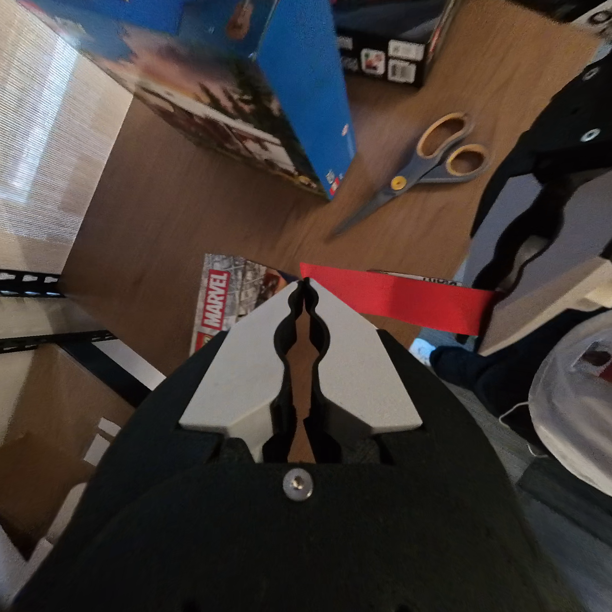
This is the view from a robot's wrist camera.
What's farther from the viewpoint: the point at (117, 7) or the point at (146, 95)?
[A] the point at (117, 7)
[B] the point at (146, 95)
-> B
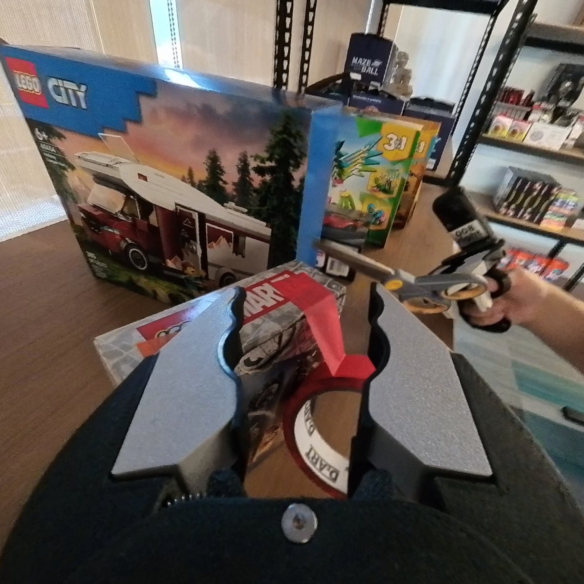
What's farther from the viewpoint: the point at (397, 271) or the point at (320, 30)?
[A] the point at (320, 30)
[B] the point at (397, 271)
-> A
